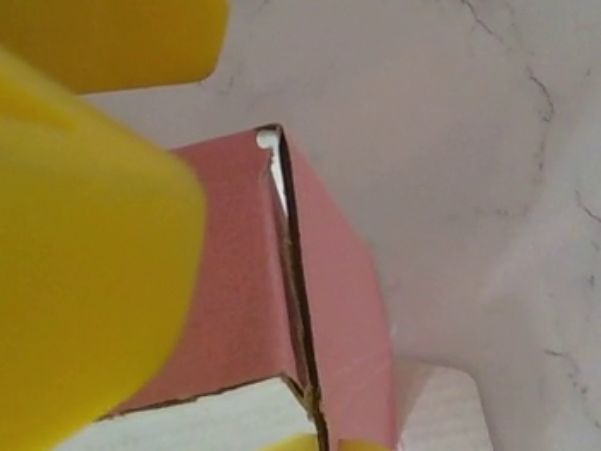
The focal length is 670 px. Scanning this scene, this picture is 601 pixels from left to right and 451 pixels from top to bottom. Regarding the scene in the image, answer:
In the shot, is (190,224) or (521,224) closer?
(190,224)

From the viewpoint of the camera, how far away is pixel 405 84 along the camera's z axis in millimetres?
208

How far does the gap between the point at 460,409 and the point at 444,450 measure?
0.039ft

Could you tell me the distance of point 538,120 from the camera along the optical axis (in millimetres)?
198

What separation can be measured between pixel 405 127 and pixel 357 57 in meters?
0.028

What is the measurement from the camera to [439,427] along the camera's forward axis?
185 millimetres

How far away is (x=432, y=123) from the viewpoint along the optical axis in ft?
0.668

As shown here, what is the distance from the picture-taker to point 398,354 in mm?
191

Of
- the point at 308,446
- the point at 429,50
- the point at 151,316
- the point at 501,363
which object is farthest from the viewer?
the point at 429,50

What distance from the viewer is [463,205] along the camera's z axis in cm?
19.6

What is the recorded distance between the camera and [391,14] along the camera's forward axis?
0.702 ft

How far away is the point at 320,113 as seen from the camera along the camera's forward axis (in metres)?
0.211

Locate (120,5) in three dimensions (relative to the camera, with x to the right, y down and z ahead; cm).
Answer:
(-2.8, -3.5, 10.6)

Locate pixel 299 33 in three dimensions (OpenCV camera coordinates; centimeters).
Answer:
(0.0, -6.3, 21.9)

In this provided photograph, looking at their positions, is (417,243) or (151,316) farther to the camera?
(417,243)

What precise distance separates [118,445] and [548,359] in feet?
0.414

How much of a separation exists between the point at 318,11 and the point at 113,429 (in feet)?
0.477

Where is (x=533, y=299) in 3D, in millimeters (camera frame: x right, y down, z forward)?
(66, 21, 187)

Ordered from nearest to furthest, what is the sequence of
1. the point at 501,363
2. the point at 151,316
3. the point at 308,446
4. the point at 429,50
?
the point at 151,316 < the point at 308,446 < the point at 501,363 < the point at 429,50

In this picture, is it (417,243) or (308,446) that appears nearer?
(308,446)

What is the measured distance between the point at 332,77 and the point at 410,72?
2.5 centimetres

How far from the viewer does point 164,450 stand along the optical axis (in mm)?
197

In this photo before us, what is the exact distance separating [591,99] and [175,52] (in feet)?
0.450
